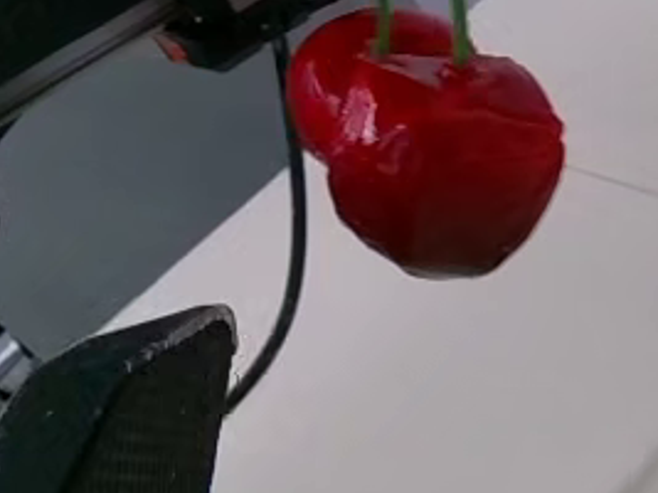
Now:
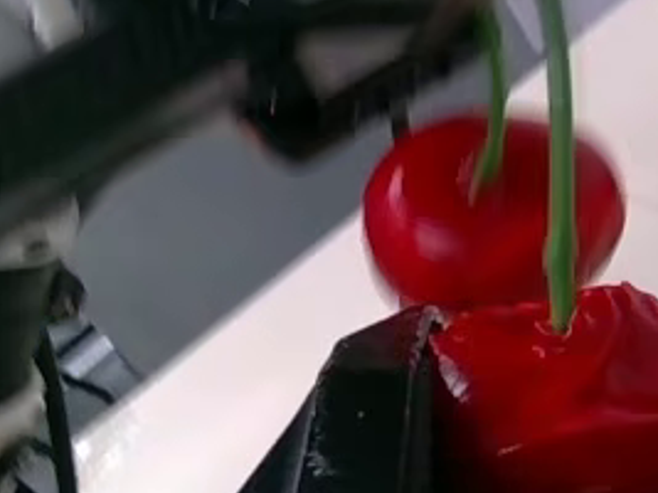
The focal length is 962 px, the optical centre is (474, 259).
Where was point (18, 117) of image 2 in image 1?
moved
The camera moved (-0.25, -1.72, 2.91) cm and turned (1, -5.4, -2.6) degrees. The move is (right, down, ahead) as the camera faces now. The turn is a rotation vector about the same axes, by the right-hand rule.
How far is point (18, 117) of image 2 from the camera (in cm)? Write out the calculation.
Same point in image 1: it moved, so can't triangulate
Estimated depth ≈ 10.9 cm
